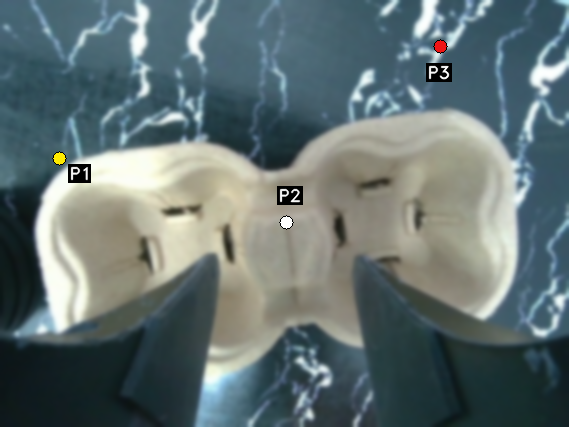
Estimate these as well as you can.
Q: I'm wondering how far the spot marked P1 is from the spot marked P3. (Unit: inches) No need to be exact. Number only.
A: 10
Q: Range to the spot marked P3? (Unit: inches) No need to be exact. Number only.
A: 9
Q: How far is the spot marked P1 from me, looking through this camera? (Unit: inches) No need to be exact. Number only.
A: 9
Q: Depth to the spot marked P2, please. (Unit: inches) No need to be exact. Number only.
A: 5
